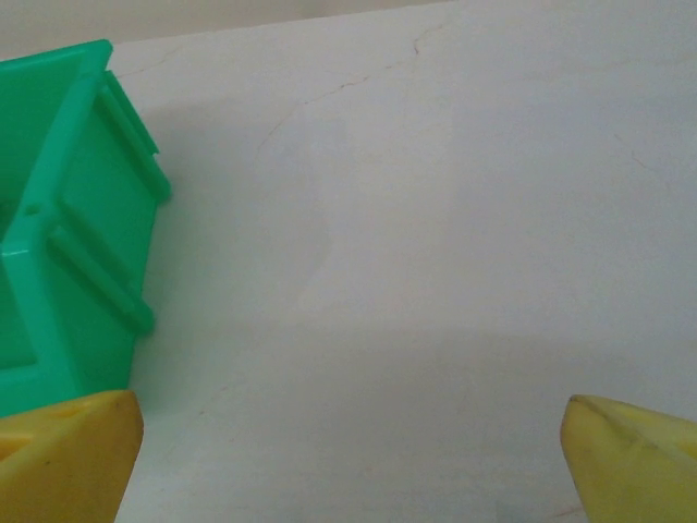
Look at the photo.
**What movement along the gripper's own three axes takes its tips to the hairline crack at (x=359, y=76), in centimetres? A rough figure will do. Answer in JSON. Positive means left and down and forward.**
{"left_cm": -1, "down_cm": -5, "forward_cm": 26}

